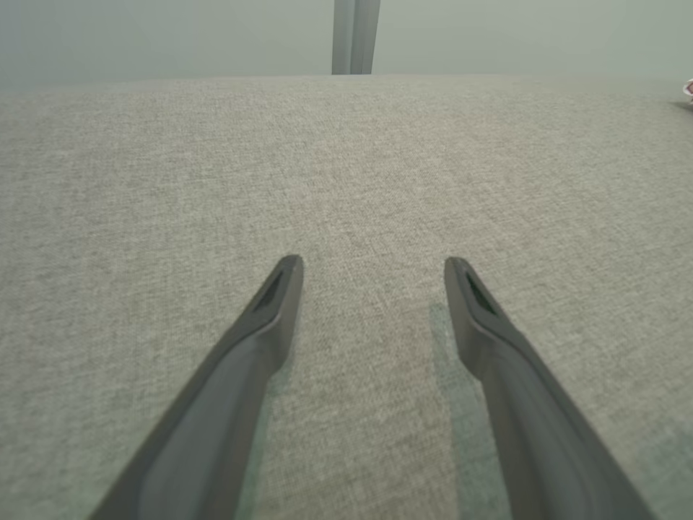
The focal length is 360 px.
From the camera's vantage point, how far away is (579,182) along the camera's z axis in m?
0.171

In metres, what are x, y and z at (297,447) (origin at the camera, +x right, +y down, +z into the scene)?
(-0.011, 0.043, 0.083)

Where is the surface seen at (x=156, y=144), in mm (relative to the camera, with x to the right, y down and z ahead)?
(-88, -53, 162)

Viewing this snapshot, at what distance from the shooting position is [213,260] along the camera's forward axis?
0.382 feet

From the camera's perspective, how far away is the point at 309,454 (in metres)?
0.082

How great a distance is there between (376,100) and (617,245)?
160 mm

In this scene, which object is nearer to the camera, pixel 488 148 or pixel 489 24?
pixel 488 148

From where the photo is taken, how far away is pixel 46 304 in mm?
101

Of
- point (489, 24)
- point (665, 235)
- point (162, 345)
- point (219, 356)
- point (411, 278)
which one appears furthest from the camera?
point (489, 24)

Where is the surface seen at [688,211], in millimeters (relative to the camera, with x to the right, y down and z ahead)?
(171, -24, 164)

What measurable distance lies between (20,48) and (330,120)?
1.564 ft

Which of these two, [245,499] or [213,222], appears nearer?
[245,499]

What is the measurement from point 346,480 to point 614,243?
0.139 m

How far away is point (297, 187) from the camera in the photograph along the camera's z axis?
0.147 metres

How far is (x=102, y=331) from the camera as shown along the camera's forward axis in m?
0.097

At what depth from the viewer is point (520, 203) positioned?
0.154 m

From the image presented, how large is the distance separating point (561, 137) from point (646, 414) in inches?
6.71

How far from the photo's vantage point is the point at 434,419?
89 millimetres

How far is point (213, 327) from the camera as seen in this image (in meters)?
0.100

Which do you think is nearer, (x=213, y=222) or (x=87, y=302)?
(x=87, y=302)

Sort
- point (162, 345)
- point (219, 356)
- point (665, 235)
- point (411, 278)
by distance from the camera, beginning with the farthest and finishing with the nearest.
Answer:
1. point (665, 235)
2. point (411, 278)
3. point (162, 345)
4. point (219, 356)

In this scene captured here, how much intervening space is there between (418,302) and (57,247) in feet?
0.390

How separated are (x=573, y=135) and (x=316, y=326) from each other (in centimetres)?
21.1
